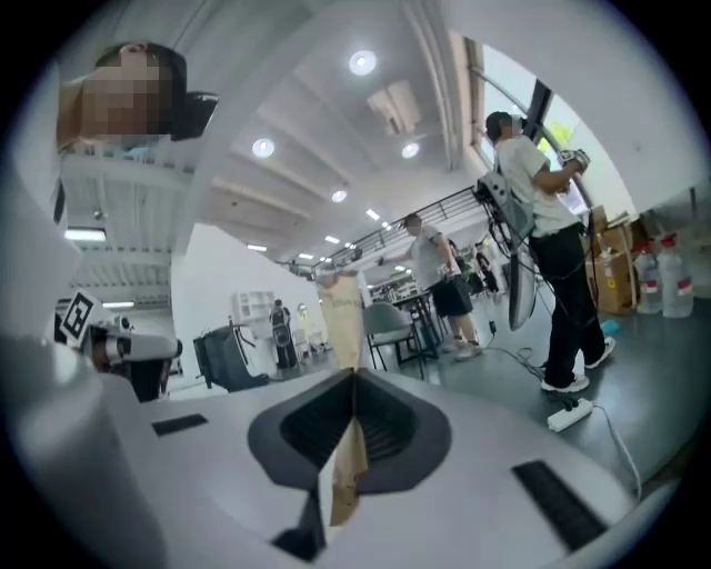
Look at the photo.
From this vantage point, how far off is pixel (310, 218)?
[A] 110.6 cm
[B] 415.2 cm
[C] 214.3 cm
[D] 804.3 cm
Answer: [D] 804.3 cm
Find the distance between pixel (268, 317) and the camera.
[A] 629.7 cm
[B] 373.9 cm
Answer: [B] 373.9 cm
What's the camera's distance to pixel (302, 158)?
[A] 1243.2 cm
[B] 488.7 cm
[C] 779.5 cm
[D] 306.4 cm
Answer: [B] 488.7 cm
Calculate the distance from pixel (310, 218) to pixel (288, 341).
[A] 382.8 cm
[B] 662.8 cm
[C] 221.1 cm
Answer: [B] 662.8 cm
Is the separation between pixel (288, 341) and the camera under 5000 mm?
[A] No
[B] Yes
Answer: [B] Yes
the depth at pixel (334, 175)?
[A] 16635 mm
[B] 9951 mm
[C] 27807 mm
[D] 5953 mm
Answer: [D] 5953 mm
